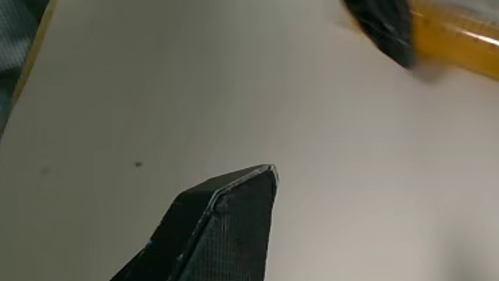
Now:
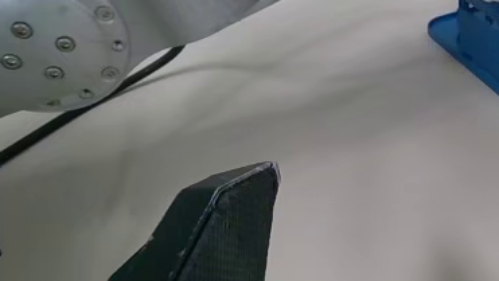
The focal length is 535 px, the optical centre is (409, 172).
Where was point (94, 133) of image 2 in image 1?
out of view
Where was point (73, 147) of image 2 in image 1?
out of view
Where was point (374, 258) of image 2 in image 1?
[433, 90]
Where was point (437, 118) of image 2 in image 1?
out of view
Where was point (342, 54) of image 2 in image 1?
out of view
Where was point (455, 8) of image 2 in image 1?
out of view
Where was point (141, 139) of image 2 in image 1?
out of view
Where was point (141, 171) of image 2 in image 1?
out of view
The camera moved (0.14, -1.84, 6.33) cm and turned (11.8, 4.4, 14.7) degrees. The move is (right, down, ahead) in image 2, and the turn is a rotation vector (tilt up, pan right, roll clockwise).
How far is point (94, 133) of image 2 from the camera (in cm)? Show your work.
Match in image 1: out of view, so can't triangulate
Depth ≈ 28.4 cm
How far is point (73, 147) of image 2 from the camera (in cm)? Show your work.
Match in image 1: out of view, so can't triangulate
Depth ≈ 27.5 cm
